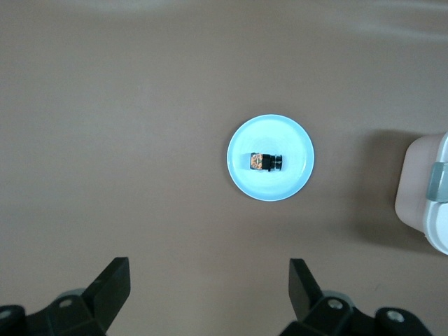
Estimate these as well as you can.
Question: Could you tell me how far to the left or right the switch at 264,162 is from the fingers (millimetres)? Roughly is fine.
Answer: right: 90

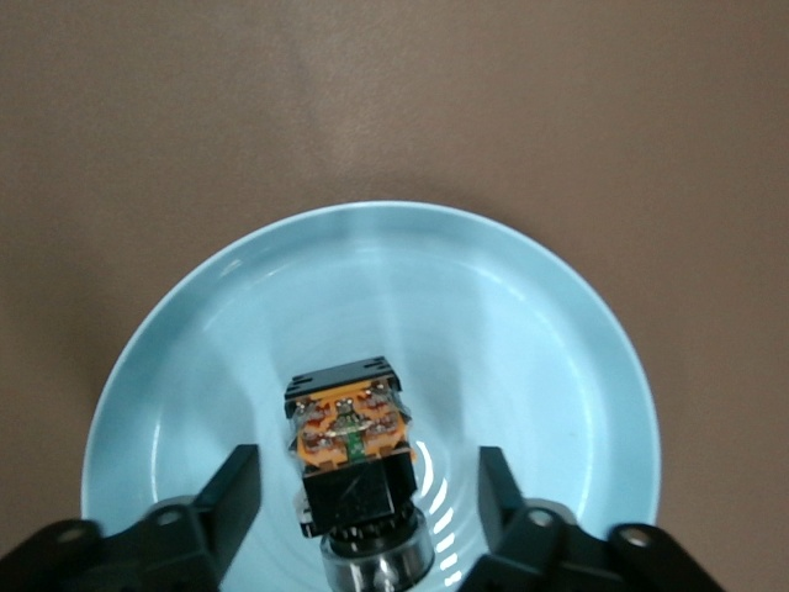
Question: Could you tell me how far to the left or right the round pale blue plate at 518,333 is from the fingers (millimetres)? Roughly is fine.
Answer: right: 53

